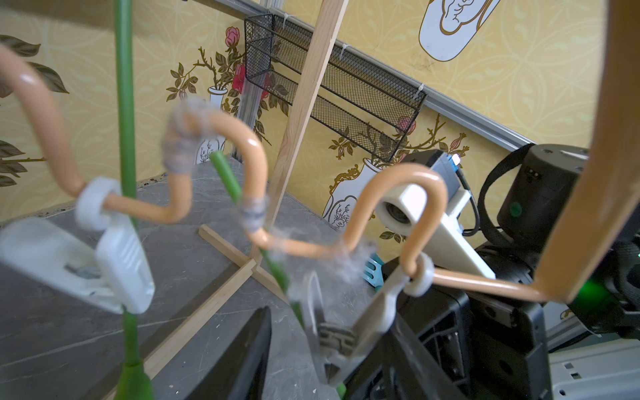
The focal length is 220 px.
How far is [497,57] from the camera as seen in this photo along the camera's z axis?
455mm

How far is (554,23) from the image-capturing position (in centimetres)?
40.9

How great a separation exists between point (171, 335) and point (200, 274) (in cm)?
10.1

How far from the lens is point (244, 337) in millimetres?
77

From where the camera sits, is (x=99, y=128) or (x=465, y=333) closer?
(x=465, y=333)

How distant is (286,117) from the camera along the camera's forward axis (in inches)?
27.23

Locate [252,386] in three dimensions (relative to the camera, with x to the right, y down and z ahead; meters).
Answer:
(-0.025, 0.065, 0.080)

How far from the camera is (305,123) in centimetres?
29.7

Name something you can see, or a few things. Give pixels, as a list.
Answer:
- end peg (366, 311)

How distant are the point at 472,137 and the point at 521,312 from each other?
0.499 meters

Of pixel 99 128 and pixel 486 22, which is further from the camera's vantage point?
pixel 486 22

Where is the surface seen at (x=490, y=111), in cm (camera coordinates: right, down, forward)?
(36.8, -16.7, 48.7)

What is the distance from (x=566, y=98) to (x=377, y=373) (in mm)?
603

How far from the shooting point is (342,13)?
0.234 m

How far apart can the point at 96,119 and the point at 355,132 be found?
0.544m

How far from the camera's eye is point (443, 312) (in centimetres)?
12.9

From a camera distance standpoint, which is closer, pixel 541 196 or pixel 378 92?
pixel 541 196

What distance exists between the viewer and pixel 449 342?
5.11 inches
